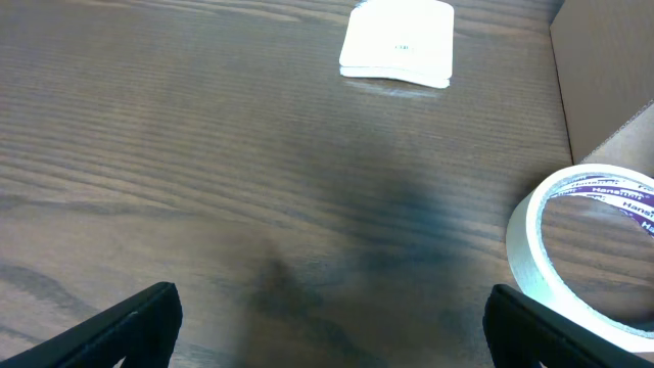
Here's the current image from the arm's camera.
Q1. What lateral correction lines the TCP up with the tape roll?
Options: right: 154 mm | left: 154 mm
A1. right: 154 mm

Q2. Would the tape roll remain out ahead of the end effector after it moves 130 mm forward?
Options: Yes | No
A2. No

